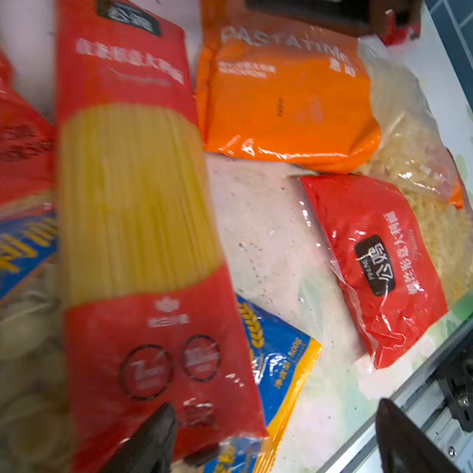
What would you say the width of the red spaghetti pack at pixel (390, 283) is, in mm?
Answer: Approx. 91 millimeters.
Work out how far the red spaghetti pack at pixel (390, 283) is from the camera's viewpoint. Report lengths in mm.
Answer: Approx. 240 millimeters.
